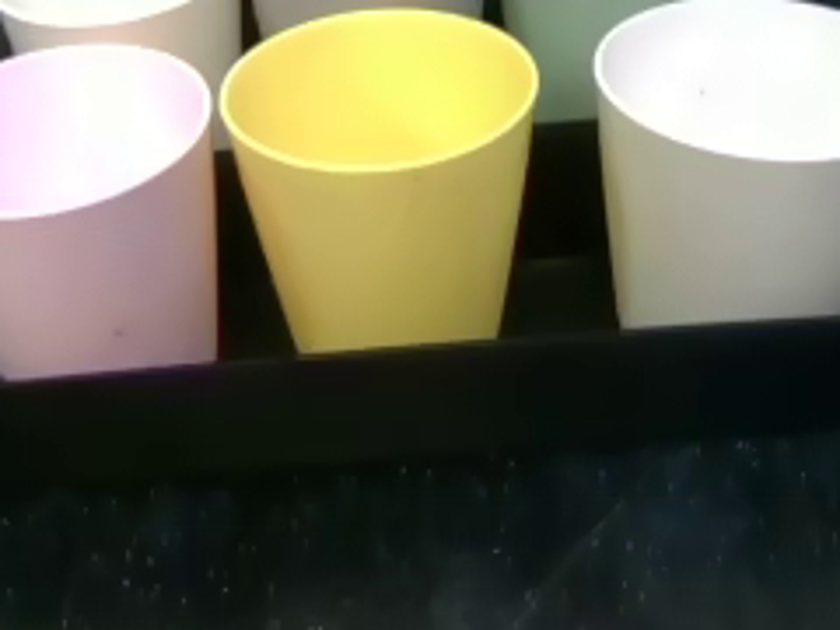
The real width of the yellow cup @ (379, 173) is roughly 6 cm.
The camera is separated from the tray by 27 cm.
The z-distance from the camera to the pink cup @ (61, 211) is 24 cm.
